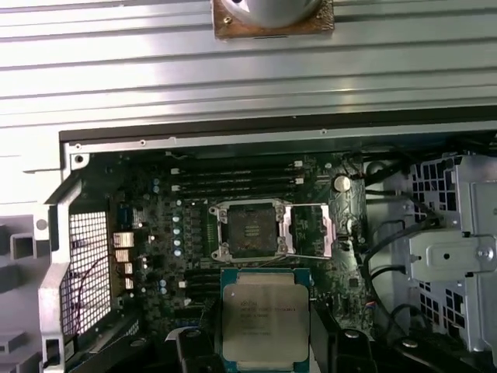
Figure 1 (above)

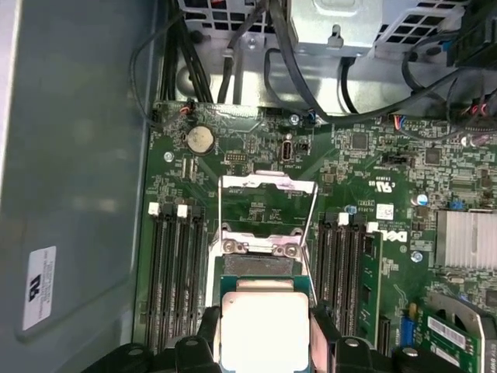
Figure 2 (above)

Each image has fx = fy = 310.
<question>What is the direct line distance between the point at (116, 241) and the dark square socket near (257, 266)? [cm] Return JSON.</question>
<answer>{"result_cm": 10.1}</answer>
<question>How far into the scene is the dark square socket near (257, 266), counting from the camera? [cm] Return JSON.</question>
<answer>{"result_cm": 22.9}</answer>
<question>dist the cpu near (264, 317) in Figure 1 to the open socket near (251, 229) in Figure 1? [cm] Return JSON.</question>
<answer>{"result_cm": 22.8}</answer>
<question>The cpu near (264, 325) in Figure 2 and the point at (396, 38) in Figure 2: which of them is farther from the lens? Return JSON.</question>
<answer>{"result": "point at (396, 38) in Figure 2"}</answer>
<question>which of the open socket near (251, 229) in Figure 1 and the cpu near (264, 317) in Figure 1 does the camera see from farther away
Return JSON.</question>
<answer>{"result": "open socket"}</answer>
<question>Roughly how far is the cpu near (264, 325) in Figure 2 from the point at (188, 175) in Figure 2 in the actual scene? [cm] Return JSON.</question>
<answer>{"result_cm": 12.8}</answer>
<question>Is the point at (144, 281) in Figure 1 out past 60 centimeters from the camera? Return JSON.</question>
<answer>{"result": false}</answer>
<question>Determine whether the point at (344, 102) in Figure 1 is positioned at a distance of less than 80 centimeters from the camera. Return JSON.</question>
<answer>{"result": true}</answer>
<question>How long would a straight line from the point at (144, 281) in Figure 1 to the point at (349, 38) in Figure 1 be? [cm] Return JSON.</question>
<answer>{"result_cm": 41.1}</answer>
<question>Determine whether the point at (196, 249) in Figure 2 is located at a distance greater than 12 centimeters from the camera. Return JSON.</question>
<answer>{"result": true}</answer>
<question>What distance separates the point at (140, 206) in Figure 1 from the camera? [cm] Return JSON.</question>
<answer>{"result_cm": 38.2}</answer>
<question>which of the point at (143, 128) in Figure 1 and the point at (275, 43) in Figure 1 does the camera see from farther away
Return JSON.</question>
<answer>{"result": "point at (275, 43) in Figure 1"}</answer>
